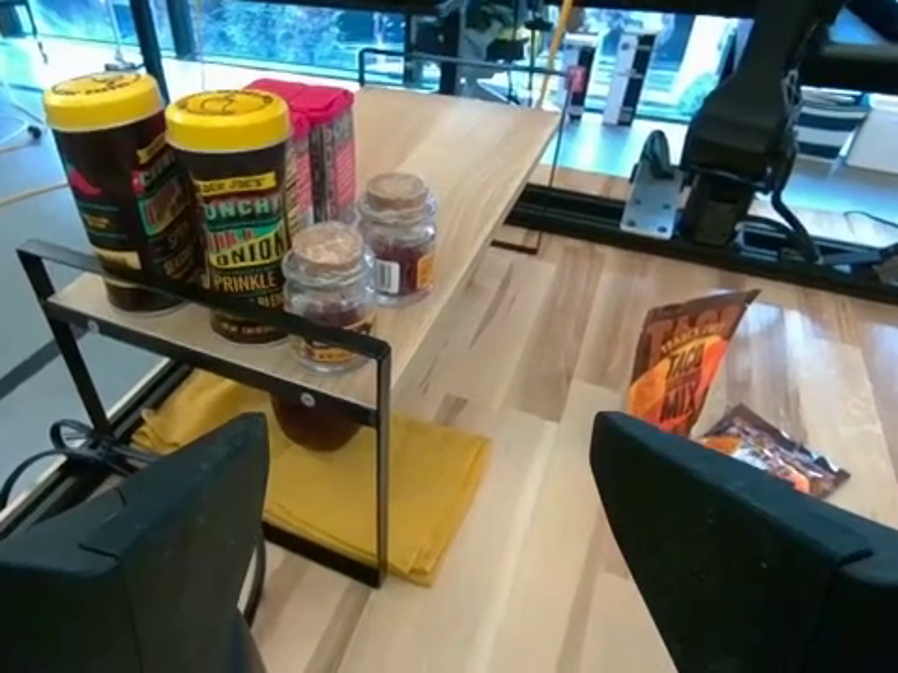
### What does the arm have to do, in the gripper's frame, to bring its fingertips to the yellow cloth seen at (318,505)?
41mm to the left, then 175mm down, then 233mm forward

### How distant is the jar seen at (399,199) from the gripper fingertips?
~212mm

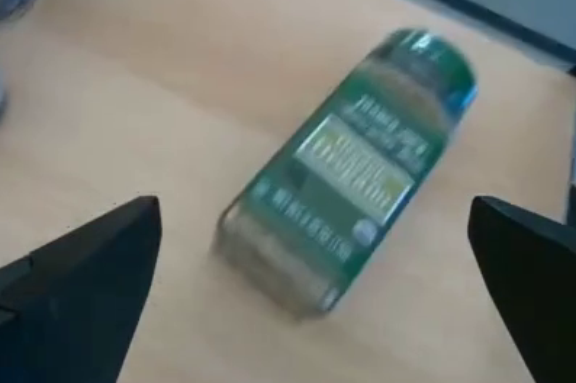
### What does the arm have to do, in the gripper's frame, to bring its fingertips to the green-lidded spice jar seen at (305,222)?
2mm to the left, then 15mm down, then 25mm forward

